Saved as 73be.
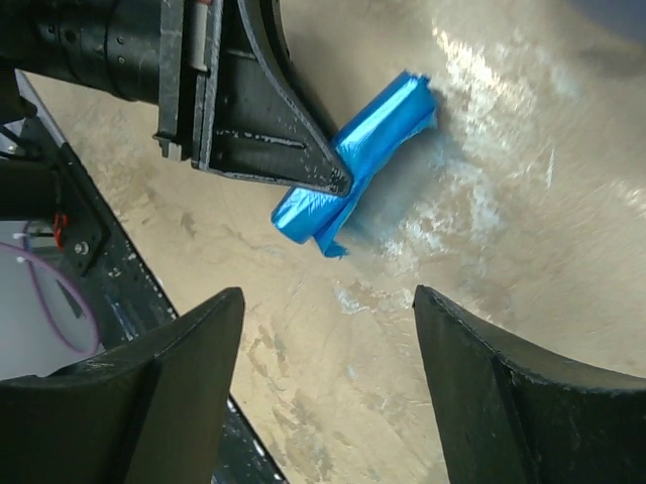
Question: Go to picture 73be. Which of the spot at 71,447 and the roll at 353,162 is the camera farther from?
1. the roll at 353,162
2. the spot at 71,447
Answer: 1. the roll at 353,162

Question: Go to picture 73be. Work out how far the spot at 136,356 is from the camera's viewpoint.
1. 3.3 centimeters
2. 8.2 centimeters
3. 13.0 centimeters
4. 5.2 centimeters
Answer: 2. 8.2 centimeters

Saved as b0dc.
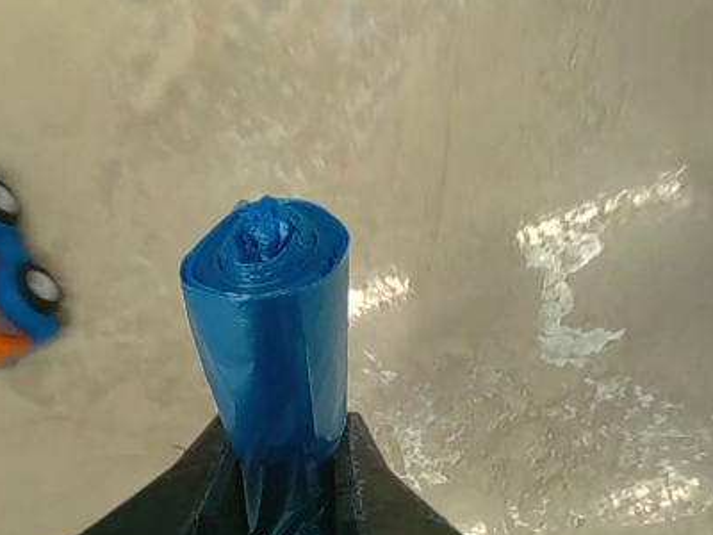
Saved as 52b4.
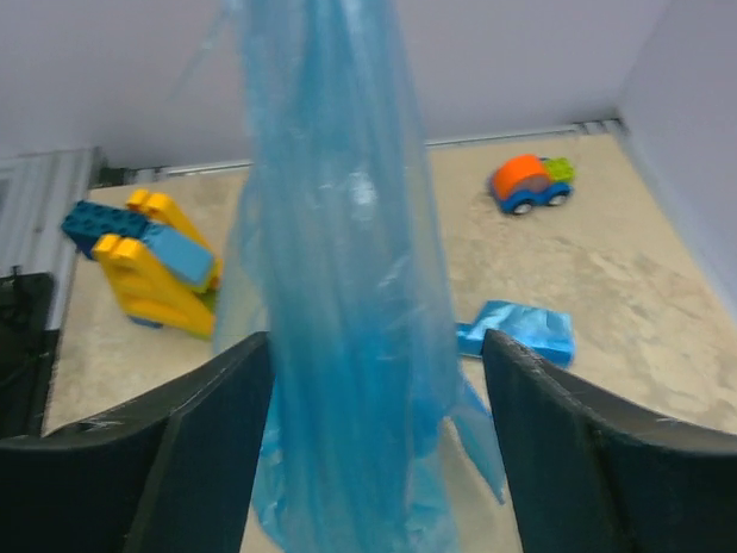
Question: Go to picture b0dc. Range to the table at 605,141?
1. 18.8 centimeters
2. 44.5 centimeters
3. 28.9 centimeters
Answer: 3. 28.9 centimeters

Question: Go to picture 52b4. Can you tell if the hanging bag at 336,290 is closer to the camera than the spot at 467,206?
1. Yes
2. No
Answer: 1. Yes

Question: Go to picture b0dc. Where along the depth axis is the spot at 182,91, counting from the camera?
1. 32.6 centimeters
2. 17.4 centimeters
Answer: 1. 32.6 centimeters

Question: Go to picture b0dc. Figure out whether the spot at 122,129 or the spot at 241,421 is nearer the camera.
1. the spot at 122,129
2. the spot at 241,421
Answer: 2. the spot at 241,421

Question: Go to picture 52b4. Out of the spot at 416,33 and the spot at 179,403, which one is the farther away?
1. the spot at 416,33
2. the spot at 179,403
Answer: 1. the spot at 416,33

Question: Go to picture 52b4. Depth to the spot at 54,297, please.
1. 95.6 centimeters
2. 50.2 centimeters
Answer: 2. 50.2 centimeters

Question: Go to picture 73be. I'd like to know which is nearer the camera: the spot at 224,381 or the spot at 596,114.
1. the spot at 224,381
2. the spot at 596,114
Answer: 1. the spot at 224,381

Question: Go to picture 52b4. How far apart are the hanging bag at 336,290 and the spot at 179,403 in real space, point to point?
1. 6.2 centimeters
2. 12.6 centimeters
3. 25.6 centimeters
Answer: 1. 6.2 centimeters

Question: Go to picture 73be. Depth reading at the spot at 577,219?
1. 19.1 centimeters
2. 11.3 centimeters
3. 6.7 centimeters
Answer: 1. 19.1 centimeters

